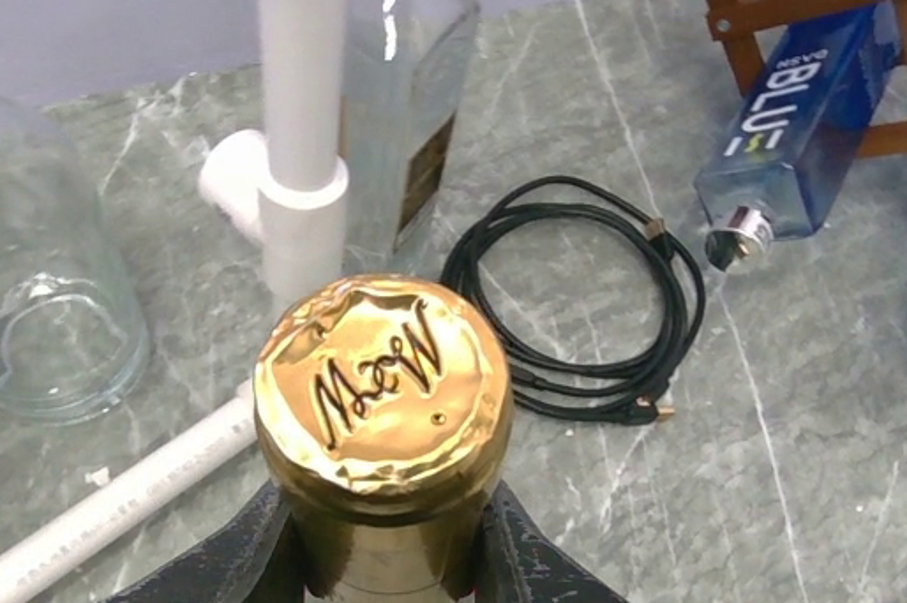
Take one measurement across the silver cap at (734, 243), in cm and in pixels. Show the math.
Actual size ≈ 3.7 cm
Edges: (712, 264), (764, 217)
Apparent size = √((764 - 712)² + (264 - 217)²) = 70 px
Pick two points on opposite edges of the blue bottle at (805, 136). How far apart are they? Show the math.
Actual size ≈ 7.5 cm
Edges: (745, 101), (849, 163)
Apparent size = √((849 - 745)² + (163 - 101)²) = 121 px
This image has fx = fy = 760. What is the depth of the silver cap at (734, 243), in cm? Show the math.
Depth = focal length · actual size / apparent size = 760 · 3.7 / 70 = 40.2 cm
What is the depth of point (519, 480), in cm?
42.9
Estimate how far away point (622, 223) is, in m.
0.50
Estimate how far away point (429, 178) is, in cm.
38.9
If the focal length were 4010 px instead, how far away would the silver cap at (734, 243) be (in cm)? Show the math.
Depth = focal length · actual size / apparent size = 4010 · 3.7 / 70 = 212.0 cm
